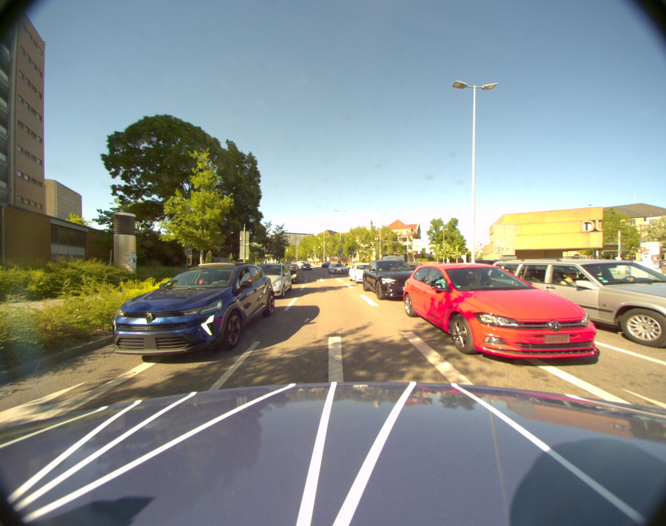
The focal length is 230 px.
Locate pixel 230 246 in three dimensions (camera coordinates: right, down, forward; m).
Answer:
(-15.28, -2.83, 34.58)

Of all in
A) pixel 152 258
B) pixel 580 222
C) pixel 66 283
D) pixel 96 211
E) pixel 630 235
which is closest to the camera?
pixel 66 283

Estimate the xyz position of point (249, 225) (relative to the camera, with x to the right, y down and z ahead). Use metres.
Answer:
(-12.37, -5.76, 33.94)

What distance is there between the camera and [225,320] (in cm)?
404

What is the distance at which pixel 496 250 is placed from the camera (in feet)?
39.1

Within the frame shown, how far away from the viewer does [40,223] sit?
16.9m

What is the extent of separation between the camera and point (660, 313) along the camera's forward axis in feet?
12.0

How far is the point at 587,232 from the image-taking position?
88.7 feet

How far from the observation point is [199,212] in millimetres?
9892

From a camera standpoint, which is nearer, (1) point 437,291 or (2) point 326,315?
(1) point 437,291

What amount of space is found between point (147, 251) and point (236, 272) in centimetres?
3822

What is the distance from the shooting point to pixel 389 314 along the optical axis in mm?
7273

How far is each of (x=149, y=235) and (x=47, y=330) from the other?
37.4 m

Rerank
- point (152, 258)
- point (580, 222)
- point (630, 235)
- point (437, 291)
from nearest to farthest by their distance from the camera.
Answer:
point (437, 291) → point (580, 222) → point (152, 258) → point (630, 235)

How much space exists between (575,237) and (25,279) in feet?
146

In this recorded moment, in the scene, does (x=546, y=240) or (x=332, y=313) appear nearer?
(x=332, y=313)

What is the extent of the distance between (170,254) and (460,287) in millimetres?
41061

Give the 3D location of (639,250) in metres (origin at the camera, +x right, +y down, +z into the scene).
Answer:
(25.12, -1.28, 19.27)

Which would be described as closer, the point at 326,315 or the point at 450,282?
the point at 450,282

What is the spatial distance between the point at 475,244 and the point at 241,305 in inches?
563

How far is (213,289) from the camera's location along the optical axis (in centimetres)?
585

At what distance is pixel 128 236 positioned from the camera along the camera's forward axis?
43.7 feet

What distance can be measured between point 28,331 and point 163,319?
9.26 ft
